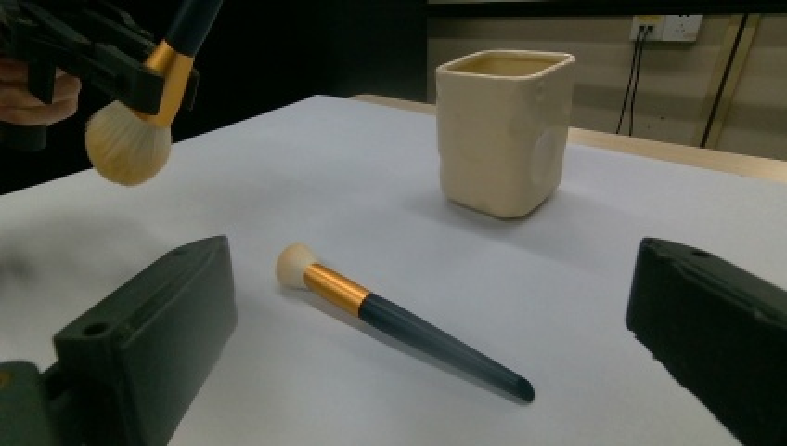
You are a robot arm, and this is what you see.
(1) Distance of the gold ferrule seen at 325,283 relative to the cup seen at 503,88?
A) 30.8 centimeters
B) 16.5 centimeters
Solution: B
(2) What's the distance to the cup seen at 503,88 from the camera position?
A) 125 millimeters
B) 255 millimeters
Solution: B
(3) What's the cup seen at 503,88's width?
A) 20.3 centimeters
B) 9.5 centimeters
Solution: B
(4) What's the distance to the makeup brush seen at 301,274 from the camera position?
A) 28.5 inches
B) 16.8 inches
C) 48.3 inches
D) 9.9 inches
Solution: D
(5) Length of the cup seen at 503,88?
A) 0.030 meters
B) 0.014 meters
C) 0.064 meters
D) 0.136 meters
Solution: D
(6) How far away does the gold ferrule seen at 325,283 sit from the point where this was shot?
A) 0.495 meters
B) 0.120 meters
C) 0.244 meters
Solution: C
